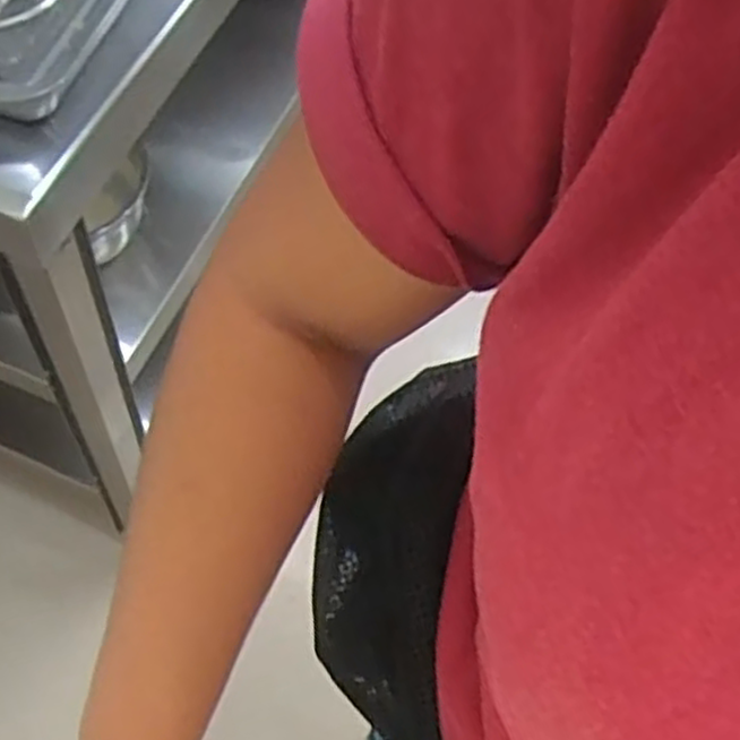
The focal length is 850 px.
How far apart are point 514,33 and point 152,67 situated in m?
0.554

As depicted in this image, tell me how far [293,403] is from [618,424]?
0.161 metres

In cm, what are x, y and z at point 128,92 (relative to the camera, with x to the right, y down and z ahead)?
(-18.8, -21.5, 64.4)

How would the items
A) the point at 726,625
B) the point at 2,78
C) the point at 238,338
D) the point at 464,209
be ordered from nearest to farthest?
the point at 726,625, the point at 464,209, the point at 238,338, the point at 2,78

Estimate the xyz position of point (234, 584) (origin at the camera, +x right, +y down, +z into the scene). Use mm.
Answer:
(-54, 85, 327)

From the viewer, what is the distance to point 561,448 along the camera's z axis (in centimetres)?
18.8

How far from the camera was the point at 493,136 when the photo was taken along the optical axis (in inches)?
8.37

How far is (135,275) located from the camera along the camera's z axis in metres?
0.994

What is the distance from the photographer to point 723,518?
0.525ft

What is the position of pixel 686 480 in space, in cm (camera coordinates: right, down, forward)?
(5.7, 2.0, 16.4)

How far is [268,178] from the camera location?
30.5cm

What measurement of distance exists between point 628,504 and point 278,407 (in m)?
0.167

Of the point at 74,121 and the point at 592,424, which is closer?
the point at 592,424

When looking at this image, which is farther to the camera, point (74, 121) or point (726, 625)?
point (74, 121)

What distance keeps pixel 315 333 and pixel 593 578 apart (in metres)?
0.164

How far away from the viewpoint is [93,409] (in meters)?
0.861

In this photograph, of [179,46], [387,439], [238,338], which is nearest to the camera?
[238,338]

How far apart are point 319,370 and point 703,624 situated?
0.584 feet

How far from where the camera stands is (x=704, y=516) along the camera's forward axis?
0.528ft

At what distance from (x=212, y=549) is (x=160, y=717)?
6.9 centimetres

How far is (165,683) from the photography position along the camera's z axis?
0.318 m

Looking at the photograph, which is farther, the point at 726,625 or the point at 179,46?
the point at 179,46

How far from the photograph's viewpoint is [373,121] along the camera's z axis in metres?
0.235
